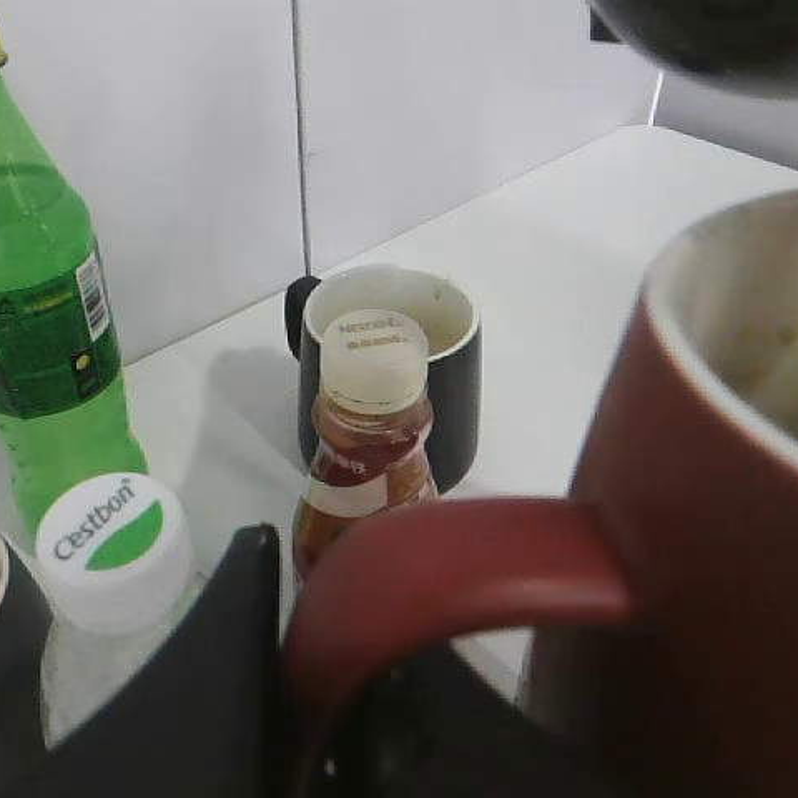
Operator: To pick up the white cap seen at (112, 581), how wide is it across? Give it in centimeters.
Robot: 3.1
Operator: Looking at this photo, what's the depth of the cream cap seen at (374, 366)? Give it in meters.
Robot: 0.235
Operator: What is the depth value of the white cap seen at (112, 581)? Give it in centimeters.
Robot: 16.7
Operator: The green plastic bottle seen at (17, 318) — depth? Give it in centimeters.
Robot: 29.0
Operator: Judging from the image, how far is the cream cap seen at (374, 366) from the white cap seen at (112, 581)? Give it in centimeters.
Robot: 10.2
